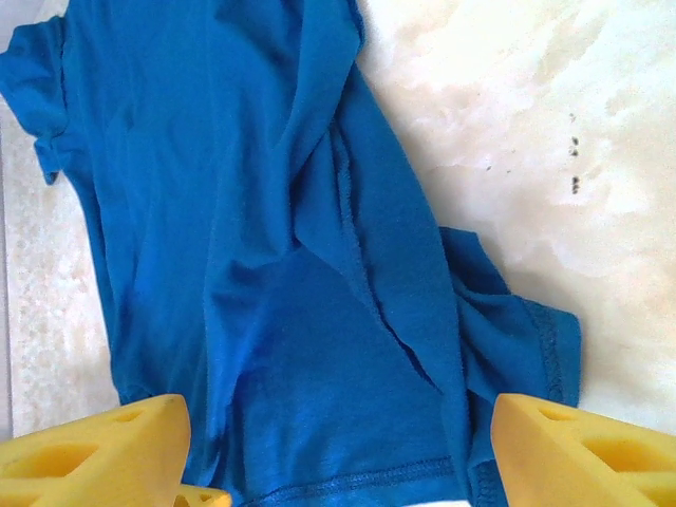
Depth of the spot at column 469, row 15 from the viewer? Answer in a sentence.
The depth of the spot at column 469, row 15 is 177 millimeters.
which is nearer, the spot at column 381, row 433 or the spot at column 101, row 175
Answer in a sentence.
Comparing the spot at column 381, row 433 with the spot at column 101, row 175, the nearer to the camera is the spot at column 381, row 433.
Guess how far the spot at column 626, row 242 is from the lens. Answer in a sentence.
The spot at column 626, row 242 is at a depth of 140 millimeters.
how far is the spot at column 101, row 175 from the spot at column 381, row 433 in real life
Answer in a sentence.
The Euclidean distance from the spot at column 381, row 433 to the spot at column 101, row 175 measures 350 millimeters.
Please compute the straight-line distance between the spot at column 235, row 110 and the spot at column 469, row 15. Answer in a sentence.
Between the spot at column 235, row 110 and the spot at column 469, row 15, the distance is 123 millimeters.
